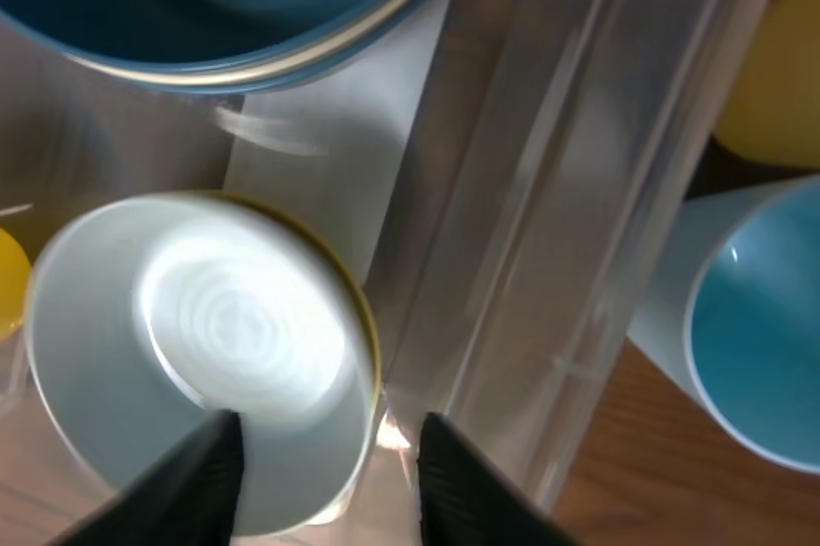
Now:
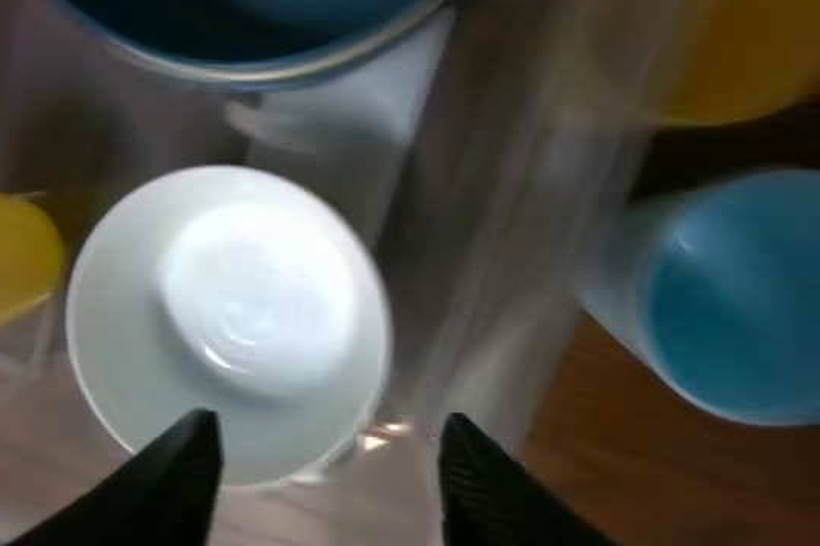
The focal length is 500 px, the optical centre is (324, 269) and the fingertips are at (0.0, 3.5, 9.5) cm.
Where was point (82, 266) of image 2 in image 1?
[35, 295]
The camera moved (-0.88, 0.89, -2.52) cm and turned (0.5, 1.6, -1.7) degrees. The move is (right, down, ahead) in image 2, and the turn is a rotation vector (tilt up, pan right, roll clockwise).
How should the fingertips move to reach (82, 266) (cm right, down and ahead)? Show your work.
Match in image 1: (35, 295)
Lens distortion: small
Corrected for the turn = (35, 295) rotated by (-0.5, -1.6, 1.7) degrees = (15, 291)
Parallax in x = 15 - 82 = -67 px
Pixels from centre = 15 - 324 = -309 px
Depth = (focal length * move right - pixels from centre * move ahead) / parallax = (500 * (-0.88) - (-309) * (-2.52)) / (-67) = (-440 - 778.68) / (-67) = -1218.68 / (-67) = 18.2 cm
Right of the camera = (x - centre x) * depth / focal length = (82 - 324) * 18.2 / 500 = -8.8 cm
Down from the camera = (y - centre y) * depth / focal length = (266 - 269) * 18.2 / 500 = -0.1 cm
From the fingertips = (right, down, depth) - fingertips = (-8.8, -0.1, 18.2) - (0.0, 3.5, 9.5) = (-8.8, -3.6, 8.7) cm
Between the fingers? no
